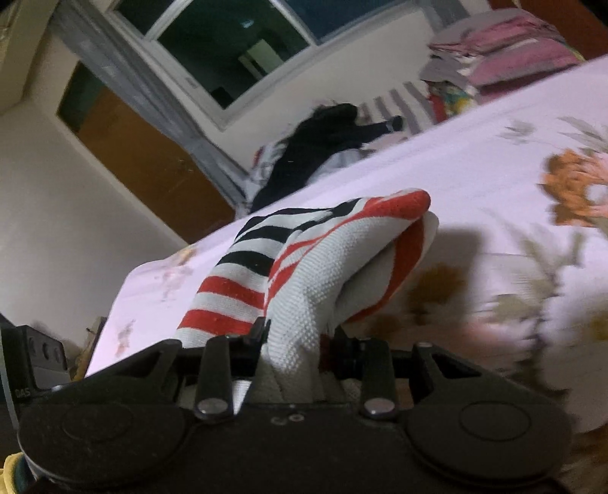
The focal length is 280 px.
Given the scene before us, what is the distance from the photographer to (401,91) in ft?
4.32

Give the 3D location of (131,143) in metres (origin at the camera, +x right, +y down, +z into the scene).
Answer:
(-1.439, -0.985, 1.968)

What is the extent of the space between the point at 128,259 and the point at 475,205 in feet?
8.94

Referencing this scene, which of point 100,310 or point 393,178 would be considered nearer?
point 393,178

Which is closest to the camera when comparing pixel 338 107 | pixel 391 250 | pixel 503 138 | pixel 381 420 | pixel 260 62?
pixel 381 420

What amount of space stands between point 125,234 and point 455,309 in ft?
9.20

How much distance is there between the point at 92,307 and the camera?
1.88 metres

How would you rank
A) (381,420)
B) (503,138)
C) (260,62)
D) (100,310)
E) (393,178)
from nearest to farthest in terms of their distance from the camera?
(381,420) → (503,138) → (393,178) → (260,62) → (100,310)

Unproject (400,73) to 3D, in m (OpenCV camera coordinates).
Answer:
(0.610, -1.123, 1.363)

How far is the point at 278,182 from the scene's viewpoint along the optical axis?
1.22 metres

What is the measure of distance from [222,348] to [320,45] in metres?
1.88

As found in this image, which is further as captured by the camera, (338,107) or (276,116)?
(276,116)

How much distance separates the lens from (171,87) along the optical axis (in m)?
1.62

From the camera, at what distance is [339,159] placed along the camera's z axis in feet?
3.10

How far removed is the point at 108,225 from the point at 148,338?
2.22 m

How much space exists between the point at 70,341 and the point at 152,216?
1.48m

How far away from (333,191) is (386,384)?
417mm

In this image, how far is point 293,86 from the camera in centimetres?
157.3

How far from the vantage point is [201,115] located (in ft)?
5.88

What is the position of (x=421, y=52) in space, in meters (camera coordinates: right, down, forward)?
(0.732, -1.232, 1.237)

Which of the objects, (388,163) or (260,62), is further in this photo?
(260,62)

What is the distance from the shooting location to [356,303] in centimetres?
13.3

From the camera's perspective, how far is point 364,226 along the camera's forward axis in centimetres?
12.2
